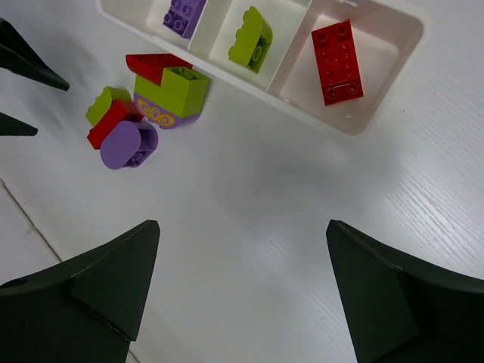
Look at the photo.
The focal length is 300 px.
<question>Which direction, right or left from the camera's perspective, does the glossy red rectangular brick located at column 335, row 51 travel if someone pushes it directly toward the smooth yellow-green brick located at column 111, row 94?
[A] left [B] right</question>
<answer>A</answer>
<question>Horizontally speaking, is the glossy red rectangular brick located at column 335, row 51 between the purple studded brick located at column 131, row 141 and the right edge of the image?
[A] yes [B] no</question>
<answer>A</answer>
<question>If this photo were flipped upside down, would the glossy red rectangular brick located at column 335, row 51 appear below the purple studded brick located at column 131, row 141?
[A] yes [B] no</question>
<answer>A</answer>
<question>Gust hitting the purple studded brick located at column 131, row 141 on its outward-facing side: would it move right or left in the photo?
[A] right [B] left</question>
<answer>A</answer>
